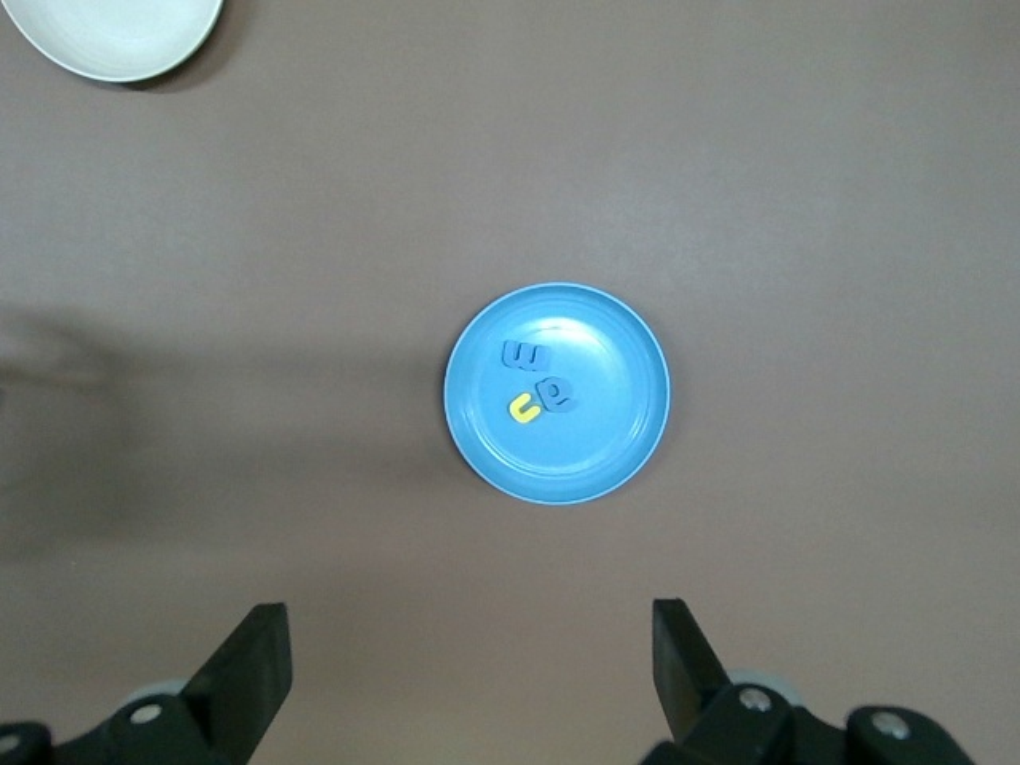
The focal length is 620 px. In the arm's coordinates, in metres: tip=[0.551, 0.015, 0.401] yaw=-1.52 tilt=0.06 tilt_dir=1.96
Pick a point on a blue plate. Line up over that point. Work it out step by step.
Blue plate: at (558, 375)
Where the gripper would land: (523, 391)
Offset right in the image ≈ 0.032 m
Offset up in the image ≈ 0.014 m
Image right, in the arm's axes = (cos(yaw), sin(yaw)) = (cos(-1.52), sin(-1.52)) = (0.051, -0.999)
Image up, in the arm's axes = (-sin(yaw), cos(yaw)) = (0.999, 0.051)
Move = offset right × image right + offset up × image up = 0.032 × (0.051, -0.999) + 0.014 × (0.999, 0.051) = (0.016, -0.031) m
New position = tip + move = (0.551, 0.015) + (0.016, -0.031) = (0.567, -0.016) m
Distance to move = √(0.016² + (-0.031)²) = 0.035 m
Already lined up (within 0.02 m)? 0.035 ≥ 0.02, so no
